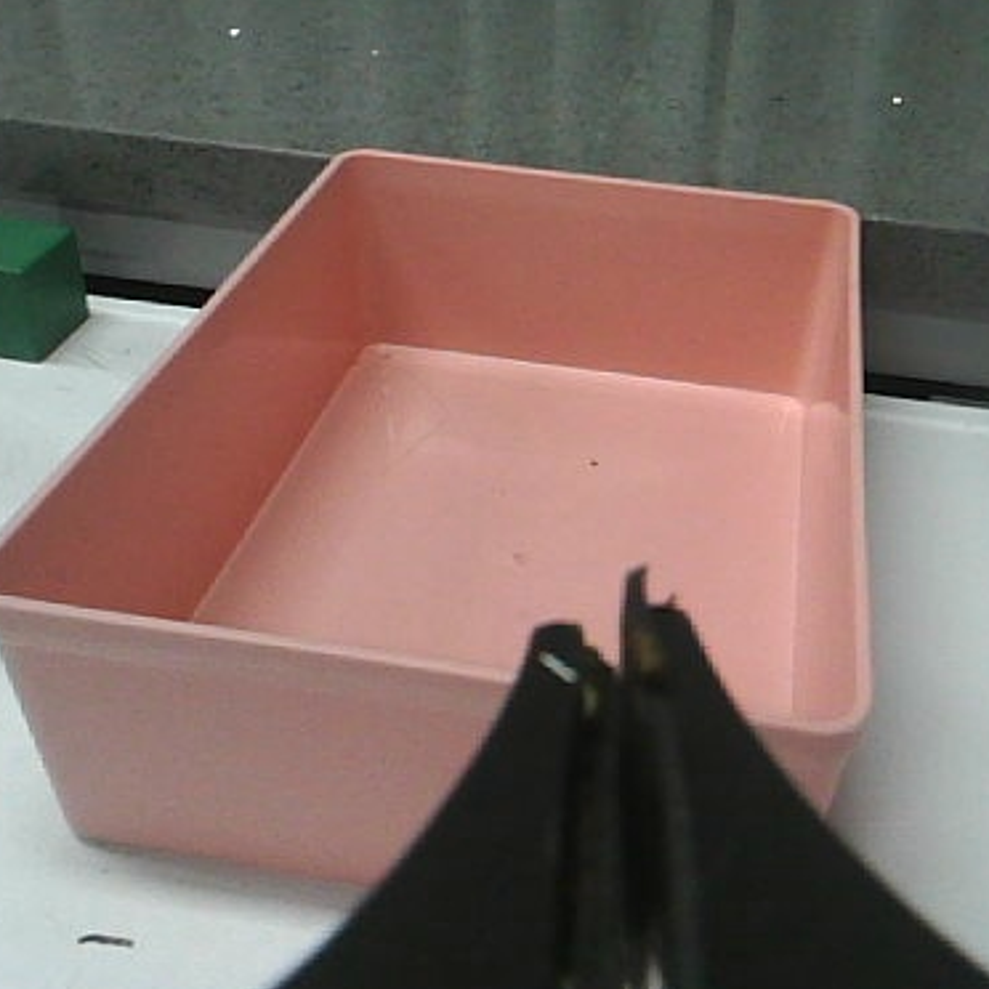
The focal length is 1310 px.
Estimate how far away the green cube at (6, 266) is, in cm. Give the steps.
Real size ≈ 6.6 cm
Edges: (6, 219), (6, 354)
Apparent size = 354 - 219 = 135 px
Distance from the camera = focal length · real size / apparent size = 1310 · 6.6 / 135 = 64.0 cm
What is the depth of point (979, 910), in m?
0.396
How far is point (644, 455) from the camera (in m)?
0.579
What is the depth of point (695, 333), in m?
0.617
